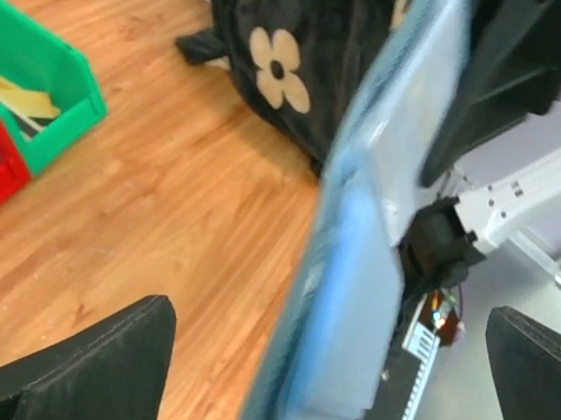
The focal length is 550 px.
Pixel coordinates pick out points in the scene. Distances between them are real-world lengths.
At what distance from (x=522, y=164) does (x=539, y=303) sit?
0.22m

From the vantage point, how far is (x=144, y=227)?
58.4 centimetres

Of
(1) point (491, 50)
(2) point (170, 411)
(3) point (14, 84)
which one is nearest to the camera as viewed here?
(1) point (491, 50)

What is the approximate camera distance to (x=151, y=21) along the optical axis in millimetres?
774

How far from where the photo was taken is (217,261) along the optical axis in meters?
0.60

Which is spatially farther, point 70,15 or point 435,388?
point 70,15

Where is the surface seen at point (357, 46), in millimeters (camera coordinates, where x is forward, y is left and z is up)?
(605, -85, 178)

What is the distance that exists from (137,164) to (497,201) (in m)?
0.39

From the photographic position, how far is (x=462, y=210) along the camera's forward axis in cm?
58.2

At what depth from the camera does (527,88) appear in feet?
0.77

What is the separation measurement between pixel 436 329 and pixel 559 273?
1.094 ft

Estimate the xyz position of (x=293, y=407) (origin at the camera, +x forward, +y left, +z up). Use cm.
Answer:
(9.1, -0.2, -3.3)

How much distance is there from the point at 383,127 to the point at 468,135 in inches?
4.00

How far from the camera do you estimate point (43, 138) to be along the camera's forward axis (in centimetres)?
53.5

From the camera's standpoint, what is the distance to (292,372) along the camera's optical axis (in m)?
0.09

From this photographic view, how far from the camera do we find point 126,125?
65.2 centimetres

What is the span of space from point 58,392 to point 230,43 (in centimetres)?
71.0

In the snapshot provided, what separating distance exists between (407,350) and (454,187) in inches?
13.24

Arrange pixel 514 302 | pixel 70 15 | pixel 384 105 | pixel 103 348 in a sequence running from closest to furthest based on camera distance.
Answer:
pixel 103 348 < pixel 384 105 < pixel 70 15 < pixel 514 302

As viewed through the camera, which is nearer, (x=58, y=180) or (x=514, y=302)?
(x=58, y=180)

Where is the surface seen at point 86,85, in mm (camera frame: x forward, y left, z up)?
(582, 195, 125)

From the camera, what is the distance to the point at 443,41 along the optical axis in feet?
0.54

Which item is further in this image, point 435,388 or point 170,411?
point 435,388
